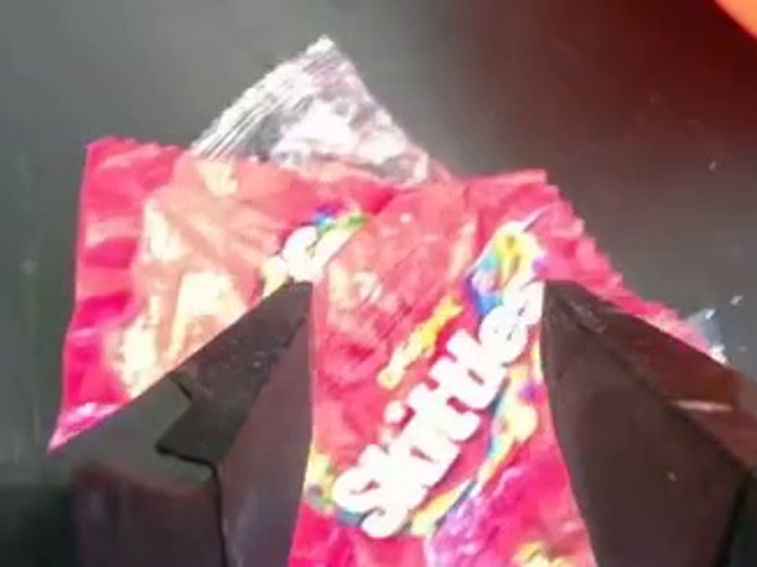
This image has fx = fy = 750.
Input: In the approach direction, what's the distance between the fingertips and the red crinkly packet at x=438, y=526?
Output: 11 millimeters
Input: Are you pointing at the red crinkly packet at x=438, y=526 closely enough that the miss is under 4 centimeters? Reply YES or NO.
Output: NO
